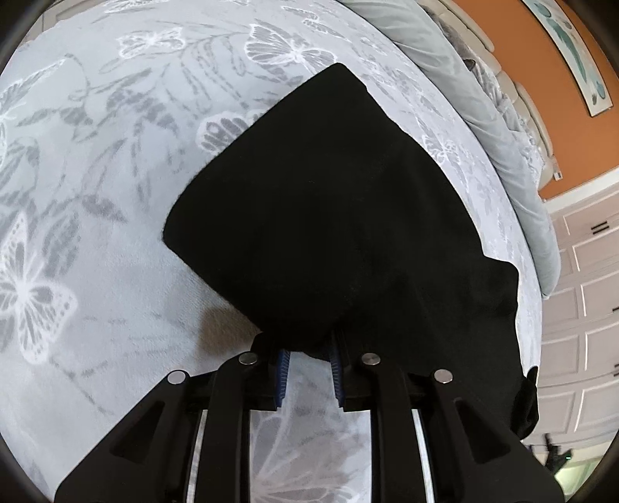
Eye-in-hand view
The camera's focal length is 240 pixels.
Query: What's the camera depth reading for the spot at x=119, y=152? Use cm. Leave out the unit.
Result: 9.2
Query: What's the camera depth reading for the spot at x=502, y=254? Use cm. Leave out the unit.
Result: 36.6
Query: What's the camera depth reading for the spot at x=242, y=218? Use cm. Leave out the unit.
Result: 11.9
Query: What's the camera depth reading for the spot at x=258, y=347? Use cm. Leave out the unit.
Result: 9.0
